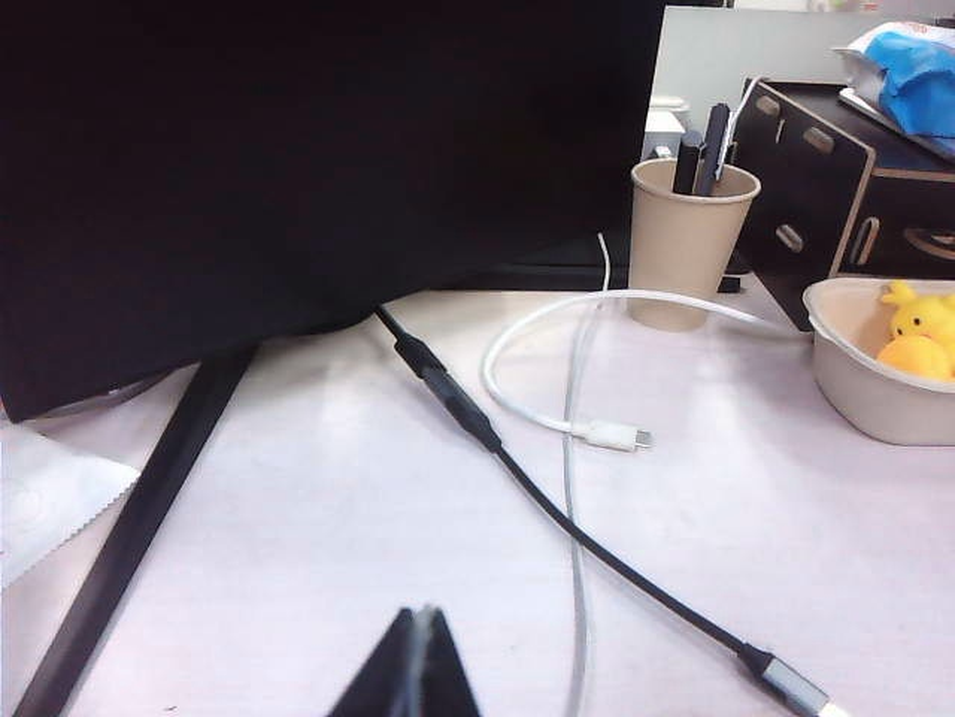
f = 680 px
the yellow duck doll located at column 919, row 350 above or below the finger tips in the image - Above
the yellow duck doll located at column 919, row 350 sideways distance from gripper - Right 22.5 cm
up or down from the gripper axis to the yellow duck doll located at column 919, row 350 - Down
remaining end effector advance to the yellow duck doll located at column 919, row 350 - 24.3 cm
